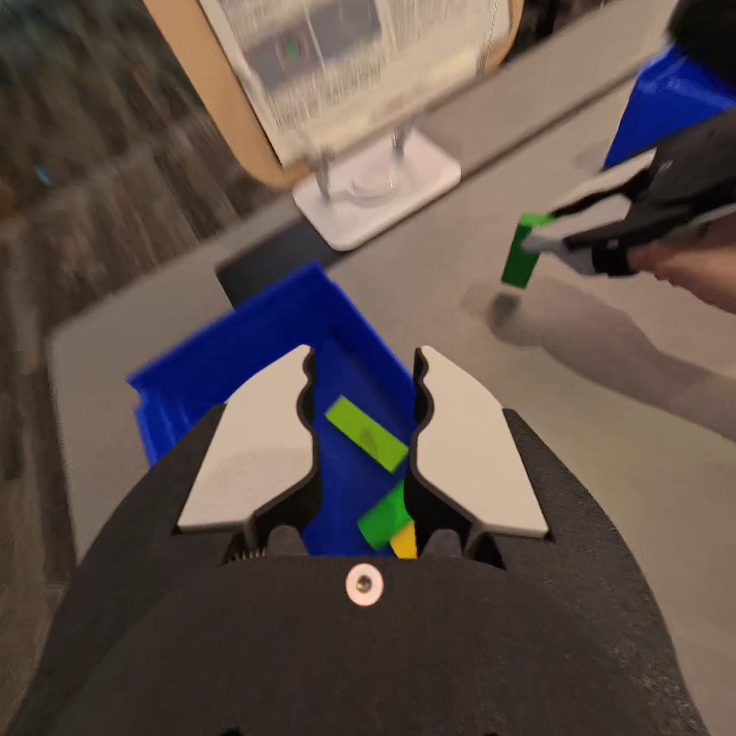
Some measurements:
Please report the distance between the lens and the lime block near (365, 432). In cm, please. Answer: I'd say 32 centimetres.
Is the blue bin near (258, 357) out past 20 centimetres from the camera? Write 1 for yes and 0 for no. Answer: 1
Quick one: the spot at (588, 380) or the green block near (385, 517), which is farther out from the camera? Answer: The spot at (588, 380).
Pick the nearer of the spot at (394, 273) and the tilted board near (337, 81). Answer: That would be the tilted board near (337, 81).
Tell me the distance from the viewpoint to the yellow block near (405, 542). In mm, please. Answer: I'd say 263 millimetres.
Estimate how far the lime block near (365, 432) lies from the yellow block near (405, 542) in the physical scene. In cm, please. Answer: About 10 centimetres.
